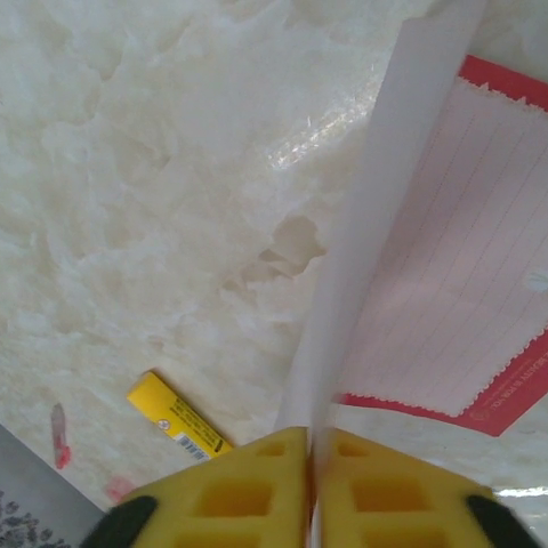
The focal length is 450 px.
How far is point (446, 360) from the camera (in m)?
0.219
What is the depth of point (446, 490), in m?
0.065
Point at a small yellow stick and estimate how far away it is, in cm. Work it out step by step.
Position in the image: (178, 422)
Opposite edges: (166, 433), (192, 406)
Size in pixels = sqrt((192 - 166)^2 + (433 - 406)^2) = 37 px
True size: about 2.6 cm
Depth = focal length * true size / size in pixels = 450 * 2.6 / 37 = 31.6 cm
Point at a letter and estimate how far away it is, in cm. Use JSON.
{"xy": [481, 285], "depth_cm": 19.1}
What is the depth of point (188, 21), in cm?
17.7
